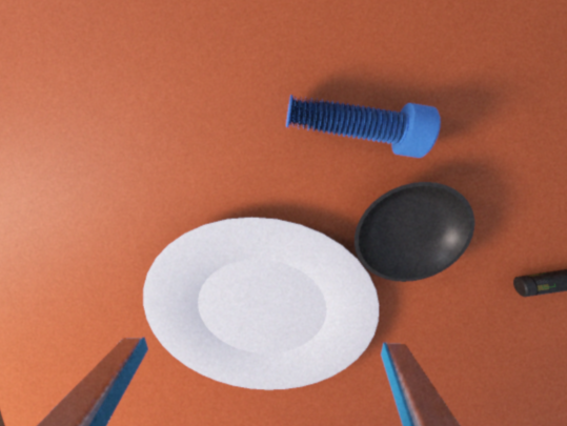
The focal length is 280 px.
By what amount is the plate near (261,303) deeper than the bowl near (414,231)? Roughly is fine.

The plate near (261,303) is farther by 0.04 m.

camera to point (220,266) distance pls
Roughly is fine.

Estimated at 0.24 m.

From the camera, how far is the marker near (566,280)? Roughly is fine.

About 0.22 m.

Estimate how far from the lens the bolt near (371,123) is. Roughly is fine.

Roughly 0.16 m.

Compute the depth of point (321,114) in camera coordinates. Roughly is fine.

Roughly 0.16 m.

How much distance separates the camera from point (555,134)? Roughly is fine.

That's 0.18 m.

